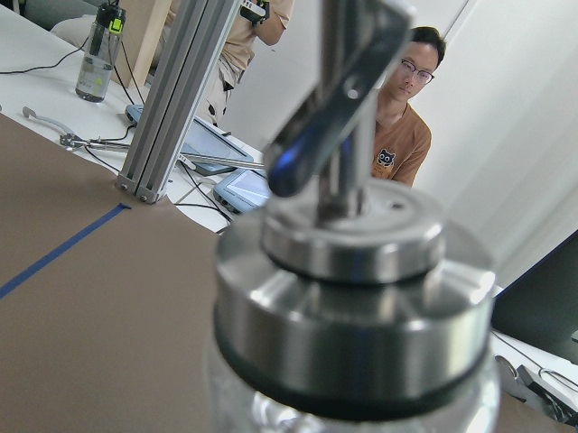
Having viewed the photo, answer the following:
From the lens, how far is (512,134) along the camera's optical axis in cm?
228.7

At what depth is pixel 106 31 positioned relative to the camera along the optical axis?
96.8 cm

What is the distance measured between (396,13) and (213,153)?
95.6 centimetres

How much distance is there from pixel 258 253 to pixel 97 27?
3.313ft

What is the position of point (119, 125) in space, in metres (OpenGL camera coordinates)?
(-0.412, 0.216, -1.008)

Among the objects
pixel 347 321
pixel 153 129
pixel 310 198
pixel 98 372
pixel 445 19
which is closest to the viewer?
pixel 347 321

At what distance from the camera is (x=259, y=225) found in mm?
189

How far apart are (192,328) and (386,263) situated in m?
0.38

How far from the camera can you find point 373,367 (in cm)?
14.3

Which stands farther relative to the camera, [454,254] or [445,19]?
[445,19]

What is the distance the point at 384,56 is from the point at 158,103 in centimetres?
47.1

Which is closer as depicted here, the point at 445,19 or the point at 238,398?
the point at 238,398

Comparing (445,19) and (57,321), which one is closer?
(57,321)

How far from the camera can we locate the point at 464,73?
7.255 feet

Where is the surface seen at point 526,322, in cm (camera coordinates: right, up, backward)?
(43.0, -19.6, -75.7)

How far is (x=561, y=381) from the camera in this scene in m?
1.02

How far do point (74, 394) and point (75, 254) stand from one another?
17.8 centimetres

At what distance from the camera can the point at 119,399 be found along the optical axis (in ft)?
1.23

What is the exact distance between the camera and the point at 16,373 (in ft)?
1.15

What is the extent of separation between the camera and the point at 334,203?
16.6 centimetres

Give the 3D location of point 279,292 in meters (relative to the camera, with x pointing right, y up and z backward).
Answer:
(-0.004, -0.028, -0.152)

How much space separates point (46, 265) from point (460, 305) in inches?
17.50

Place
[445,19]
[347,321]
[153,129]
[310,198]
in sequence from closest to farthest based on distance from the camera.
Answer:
[347,321] < [310,198] < [153,129] < [445,19]
